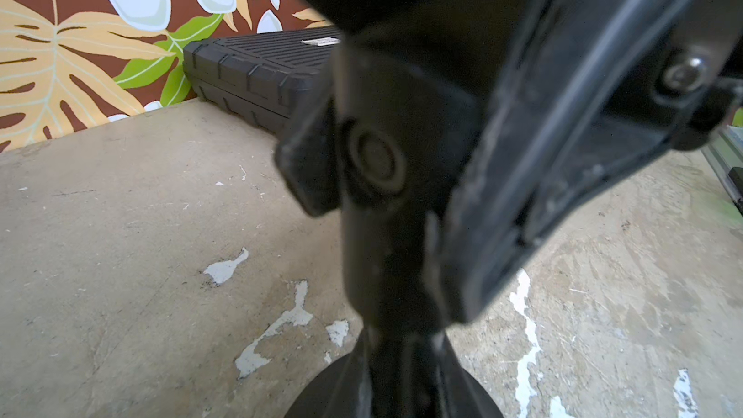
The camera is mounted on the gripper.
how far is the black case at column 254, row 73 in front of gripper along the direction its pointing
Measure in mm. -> 310
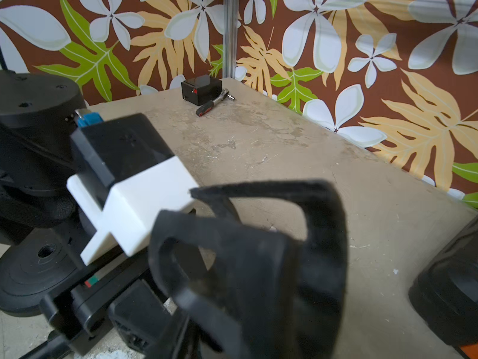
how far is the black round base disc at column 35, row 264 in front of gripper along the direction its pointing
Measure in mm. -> 99
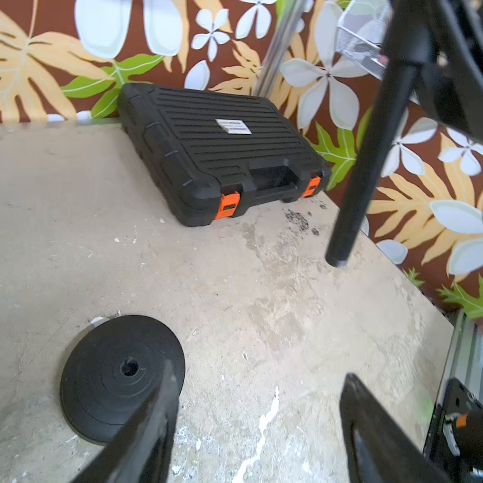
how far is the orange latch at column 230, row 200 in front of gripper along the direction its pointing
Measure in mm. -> 340
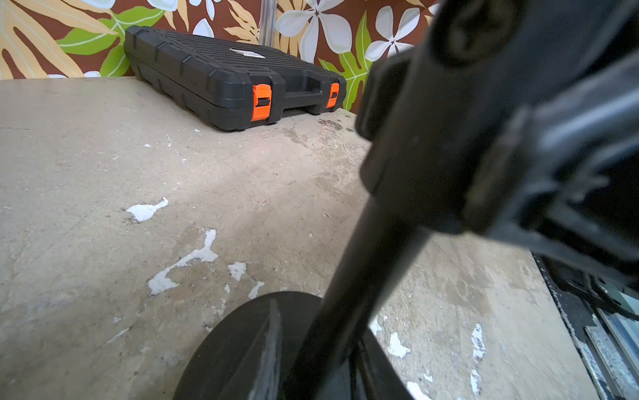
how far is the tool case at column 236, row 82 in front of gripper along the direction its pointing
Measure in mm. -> 274
